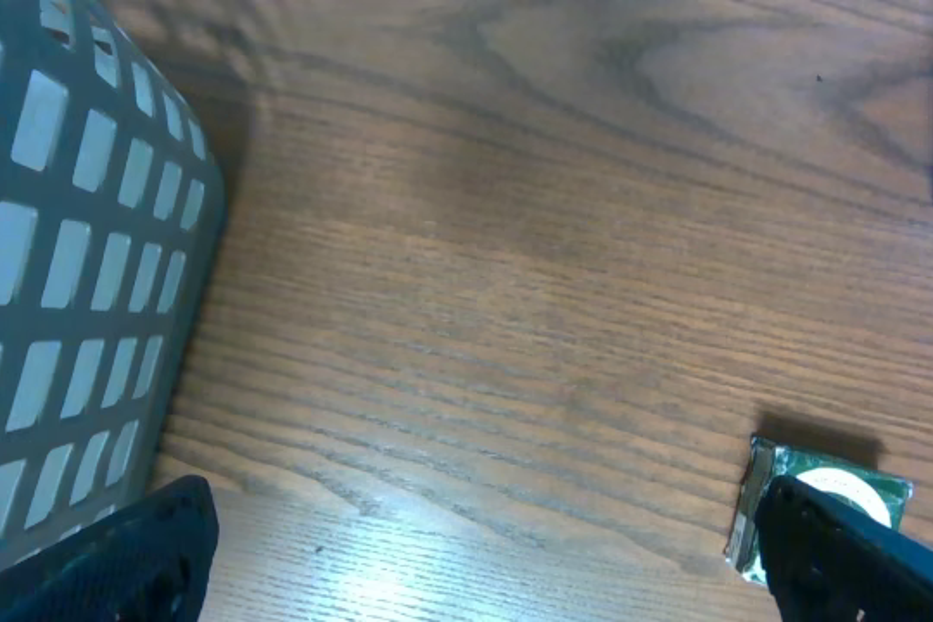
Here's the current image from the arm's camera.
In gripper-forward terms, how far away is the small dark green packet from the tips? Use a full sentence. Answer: The gripper's remaining advance to be level with the small dark green packet is 11.6 centimeters.
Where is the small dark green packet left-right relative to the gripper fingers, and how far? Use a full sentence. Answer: Measured left/right from the fingertips, the small dark green packet sits 17.5 centimeters right.
